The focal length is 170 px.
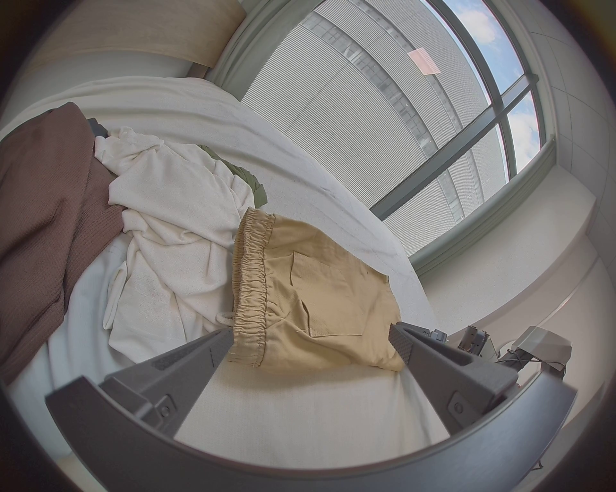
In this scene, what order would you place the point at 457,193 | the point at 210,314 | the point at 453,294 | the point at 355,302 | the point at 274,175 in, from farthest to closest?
1. the point at 453,294
2. the point at 457,193
3. the point at 274,175
4. the point at 355,302
5. the point at 210,314

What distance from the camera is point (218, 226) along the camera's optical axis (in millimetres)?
162

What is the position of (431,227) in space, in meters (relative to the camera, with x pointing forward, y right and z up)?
(1.412, 1.217, 0.189)

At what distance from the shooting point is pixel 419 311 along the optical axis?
65.2 cm

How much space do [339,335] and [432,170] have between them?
1.46 metres

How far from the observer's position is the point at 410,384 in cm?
28.5

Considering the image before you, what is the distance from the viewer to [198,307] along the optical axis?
0.398 ft

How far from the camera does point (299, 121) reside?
3.010 feet

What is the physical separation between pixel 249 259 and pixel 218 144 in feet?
1.05

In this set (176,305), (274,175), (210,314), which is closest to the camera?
(176,305)

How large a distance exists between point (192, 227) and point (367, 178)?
4.362 feet

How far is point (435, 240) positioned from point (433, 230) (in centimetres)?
11.1

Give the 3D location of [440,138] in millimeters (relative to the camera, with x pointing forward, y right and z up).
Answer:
(956, 1060, 869)

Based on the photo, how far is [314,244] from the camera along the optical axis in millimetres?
256

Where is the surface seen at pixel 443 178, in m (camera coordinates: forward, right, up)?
(1.084, 1.131, 0.571)

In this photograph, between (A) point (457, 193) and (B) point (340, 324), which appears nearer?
(B) point (340, 324)

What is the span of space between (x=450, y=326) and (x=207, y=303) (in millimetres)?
2108

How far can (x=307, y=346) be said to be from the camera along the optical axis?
0.504 ft

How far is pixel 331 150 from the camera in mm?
1058

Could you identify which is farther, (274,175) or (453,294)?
(453,294)

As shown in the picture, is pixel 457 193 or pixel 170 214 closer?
pixel 170 214

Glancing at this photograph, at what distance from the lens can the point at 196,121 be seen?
0.30 meters

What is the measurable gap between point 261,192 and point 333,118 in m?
1.00
